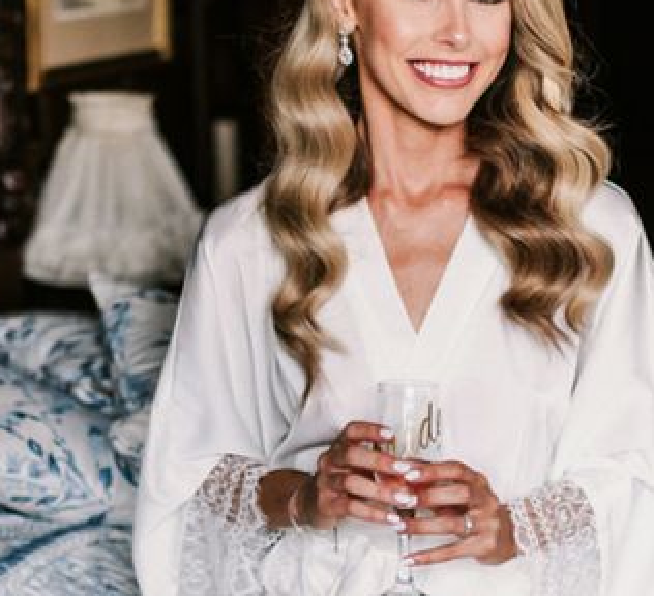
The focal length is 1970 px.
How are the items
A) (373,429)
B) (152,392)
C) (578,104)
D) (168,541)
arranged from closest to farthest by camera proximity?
1. (373,429)
2. (168,541)
3. (152,392)
4. (578,104)

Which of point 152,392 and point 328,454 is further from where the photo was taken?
point 152,392

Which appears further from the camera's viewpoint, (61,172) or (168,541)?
(61,172)

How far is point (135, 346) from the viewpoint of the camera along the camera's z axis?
335cm

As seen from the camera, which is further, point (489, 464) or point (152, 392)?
point (152, 392)

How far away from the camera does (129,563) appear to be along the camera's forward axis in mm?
3033

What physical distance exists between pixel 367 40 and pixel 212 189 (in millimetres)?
2673

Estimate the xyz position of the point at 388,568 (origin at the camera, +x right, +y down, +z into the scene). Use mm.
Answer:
(80, 353, 2584)

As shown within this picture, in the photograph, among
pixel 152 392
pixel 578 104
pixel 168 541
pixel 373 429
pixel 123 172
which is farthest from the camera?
pixel 578 104

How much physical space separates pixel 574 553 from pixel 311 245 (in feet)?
1.80

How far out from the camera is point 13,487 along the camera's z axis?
3.07m

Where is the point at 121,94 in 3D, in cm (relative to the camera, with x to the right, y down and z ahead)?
(-45, -45, 437)

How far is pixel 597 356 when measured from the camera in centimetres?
265

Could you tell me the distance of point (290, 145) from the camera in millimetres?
2773

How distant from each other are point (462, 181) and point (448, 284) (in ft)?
0.64

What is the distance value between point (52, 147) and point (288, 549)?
1.90 metres

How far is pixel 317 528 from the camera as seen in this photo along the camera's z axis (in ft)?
8.61

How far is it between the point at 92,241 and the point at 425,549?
1821 millimetres

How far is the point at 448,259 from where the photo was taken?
2730mm

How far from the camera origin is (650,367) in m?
2.65

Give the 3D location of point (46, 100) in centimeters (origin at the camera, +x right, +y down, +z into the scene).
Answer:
(-61, -43, 433)

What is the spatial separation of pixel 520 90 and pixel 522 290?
0.30 meters

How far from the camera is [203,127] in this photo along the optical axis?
206 inches
